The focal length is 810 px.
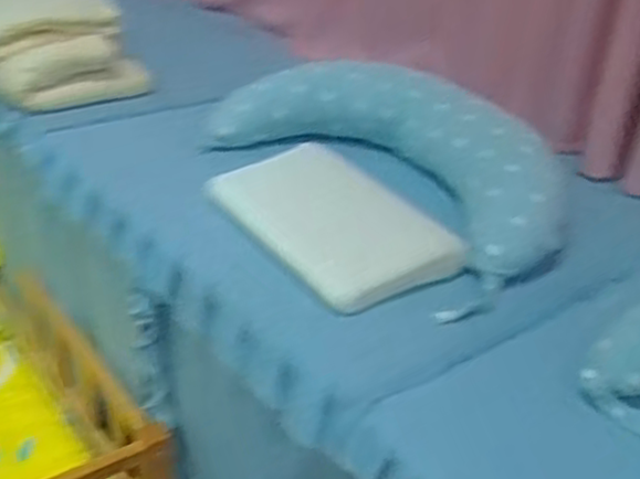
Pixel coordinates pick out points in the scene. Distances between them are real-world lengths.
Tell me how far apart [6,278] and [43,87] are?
66.1 cm

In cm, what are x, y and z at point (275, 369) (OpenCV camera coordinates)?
(-6.3, 18.5, 115.2)

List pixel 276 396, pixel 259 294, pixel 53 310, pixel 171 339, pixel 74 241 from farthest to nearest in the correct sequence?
pixel 53 310
pixel 74 241
pixel 171 339
pixel 259 294
pixel 276 396

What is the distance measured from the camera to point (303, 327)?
1208mm

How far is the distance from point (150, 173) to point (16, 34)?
1.746 feet

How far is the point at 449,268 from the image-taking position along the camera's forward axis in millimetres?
1294

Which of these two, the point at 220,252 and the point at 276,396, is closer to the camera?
the point at 276,396

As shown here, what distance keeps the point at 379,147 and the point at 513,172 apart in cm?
48.3

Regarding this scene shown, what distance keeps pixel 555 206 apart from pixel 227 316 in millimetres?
579

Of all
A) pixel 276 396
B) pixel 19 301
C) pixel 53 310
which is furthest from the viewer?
pixel 19 301

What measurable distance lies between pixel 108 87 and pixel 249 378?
3.183 feet

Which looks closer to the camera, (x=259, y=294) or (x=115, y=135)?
(x=259, y=294)

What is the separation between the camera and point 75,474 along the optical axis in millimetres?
1524

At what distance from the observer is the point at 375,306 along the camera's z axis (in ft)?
4.167

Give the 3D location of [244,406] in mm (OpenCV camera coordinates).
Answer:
(-119, 266, 1285)

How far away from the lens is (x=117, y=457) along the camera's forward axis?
62.18 inches

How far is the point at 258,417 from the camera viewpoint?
126.6 cm

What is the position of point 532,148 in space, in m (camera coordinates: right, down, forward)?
(0.385, -0.166, 1.459)

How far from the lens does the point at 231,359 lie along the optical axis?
1227mm

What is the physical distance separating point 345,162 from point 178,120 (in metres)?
0.375

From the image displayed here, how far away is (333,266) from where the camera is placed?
144.0 cm

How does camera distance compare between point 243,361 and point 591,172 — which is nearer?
point 243,361

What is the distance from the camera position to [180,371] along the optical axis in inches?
58.36
